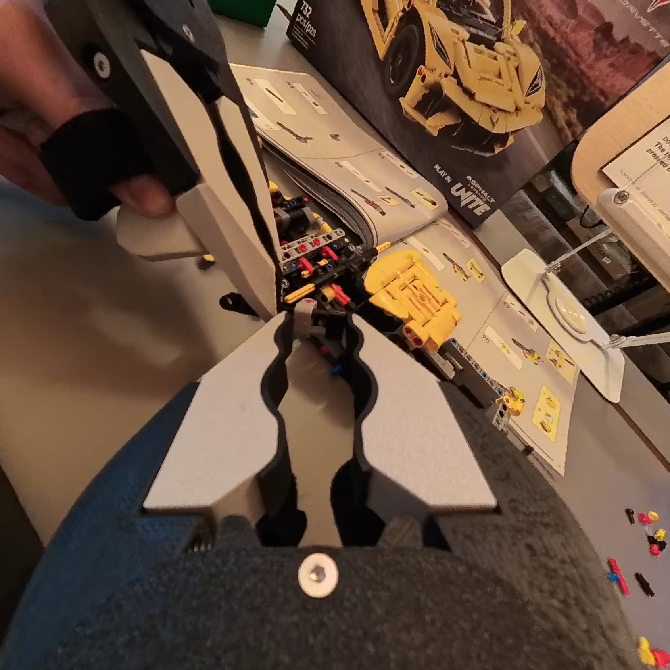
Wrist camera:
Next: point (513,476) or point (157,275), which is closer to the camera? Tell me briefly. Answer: Pretty sure it's point (513,476).
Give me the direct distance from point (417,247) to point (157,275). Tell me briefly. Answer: About 26 cm, straight-line.
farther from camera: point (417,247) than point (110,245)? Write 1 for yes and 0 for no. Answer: 1
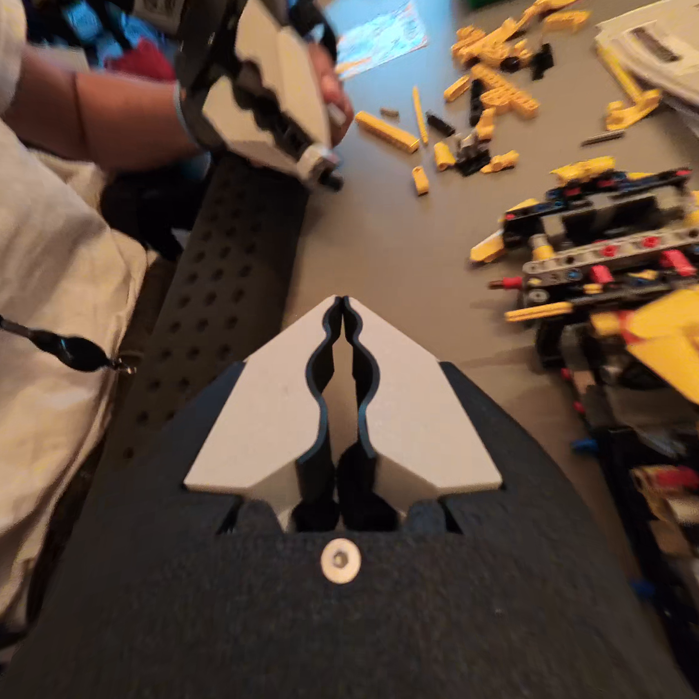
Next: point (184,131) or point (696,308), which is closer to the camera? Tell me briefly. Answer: Pretty sure it's point (696,308).
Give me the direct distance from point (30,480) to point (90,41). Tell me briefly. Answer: About 404 cm, straight-line.
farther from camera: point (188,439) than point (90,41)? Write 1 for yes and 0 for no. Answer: 0
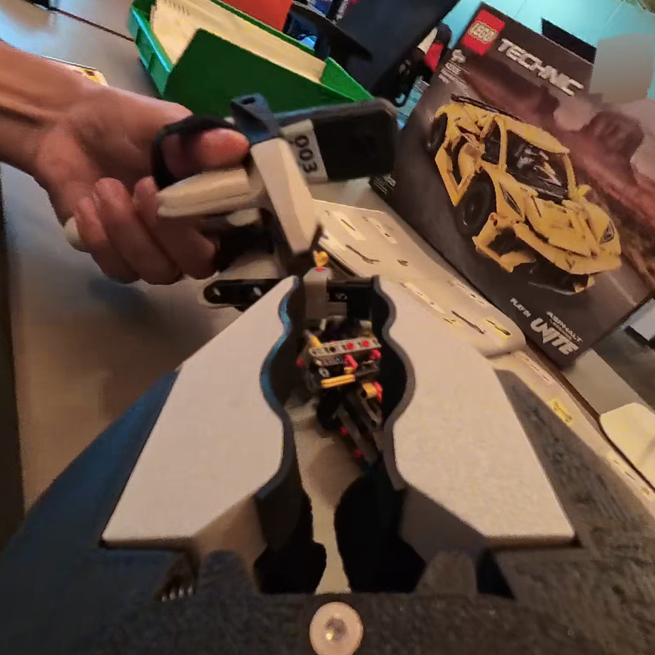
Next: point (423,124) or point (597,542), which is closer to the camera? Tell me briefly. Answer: Pretty sure it's point (597,542).
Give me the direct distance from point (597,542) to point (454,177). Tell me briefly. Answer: About 58 cm, straight-line.
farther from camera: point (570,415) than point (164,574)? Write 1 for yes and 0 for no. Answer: 1
